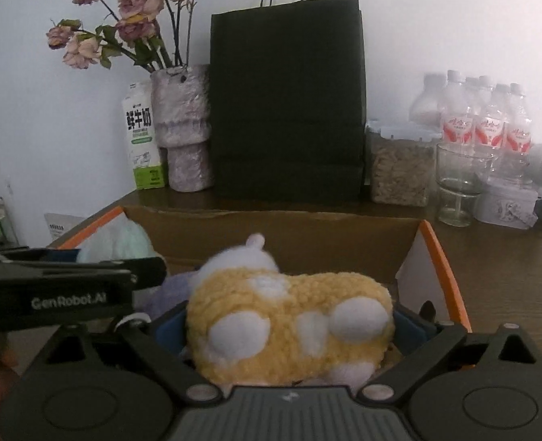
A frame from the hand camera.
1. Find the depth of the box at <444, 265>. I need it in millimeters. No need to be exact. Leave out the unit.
178
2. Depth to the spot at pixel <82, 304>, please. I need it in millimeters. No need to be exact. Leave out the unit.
105
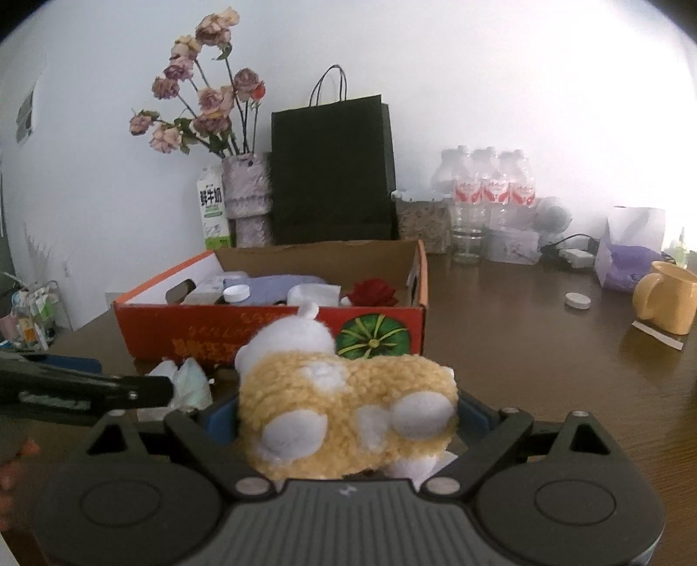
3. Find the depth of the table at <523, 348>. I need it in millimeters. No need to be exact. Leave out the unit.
296
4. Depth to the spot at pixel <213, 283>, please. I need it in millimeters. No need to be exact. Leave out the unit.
410
